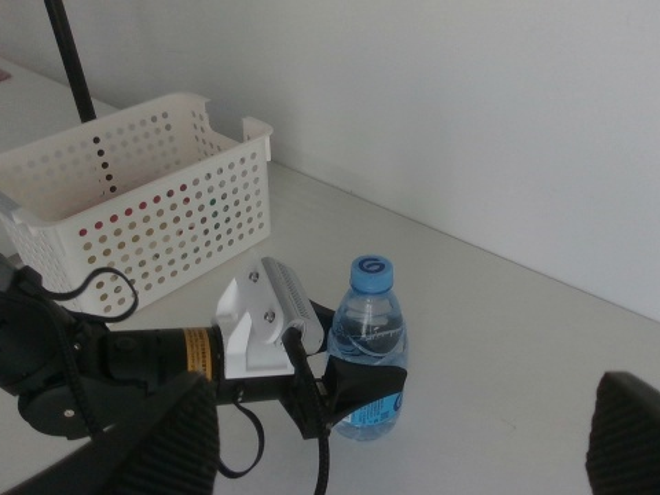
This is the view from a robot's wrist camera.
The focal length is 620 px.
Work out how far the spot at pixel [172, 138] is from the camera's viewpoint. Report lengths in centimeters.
83.1 cm

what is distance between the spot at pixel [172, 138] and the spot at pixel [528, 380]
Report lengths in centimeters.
54.0 cm

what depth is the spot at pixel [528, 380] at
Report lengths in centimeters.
57.1 cm

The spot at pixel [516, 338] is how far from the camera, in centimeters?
61.5 cm

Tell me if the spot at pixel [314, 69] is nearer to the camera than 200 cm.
yes

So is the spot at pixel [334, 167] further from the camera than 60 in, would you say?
no

